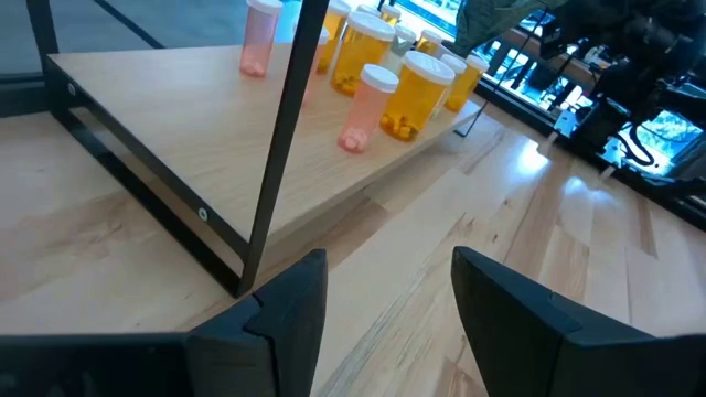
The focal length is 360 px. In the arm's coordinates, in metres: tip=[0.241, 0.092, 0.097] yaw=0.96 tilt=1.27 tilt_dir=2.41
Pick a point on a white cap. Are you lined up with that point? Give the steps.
White cap: pixel (425, 65)
Where the gripper would land if lowered straight down: below the picture
Gap right in the picture ≈ 0.045 m
Gap up in the picture ≈ 0.221 m
Picture right, in the arm's axes = (cos(yaw), sin(yaw)) = (cos(0.96), sin(0.96)) = (0.574, 0.819)
Picture up, in the arm's axes = (-sin(yaw), cos(yaw)) = (-0.819, 0.574)
Move = gap right * picture right + gap up * picture up = 0.045 * (0.574, 0.819) + 0.221 * (-0.819, 0.574) = (-0.155, 0.164) m
New position = tip + move = (0.241, 0.092) + (-0.155, 0.164) = (0.086, 0.256) m
Distance to move = sqrt((-0.155)^2 + 0.164^2) = 0.226 m
Lined up (within 0.02 m)? 0.226 >= 0.02, so no
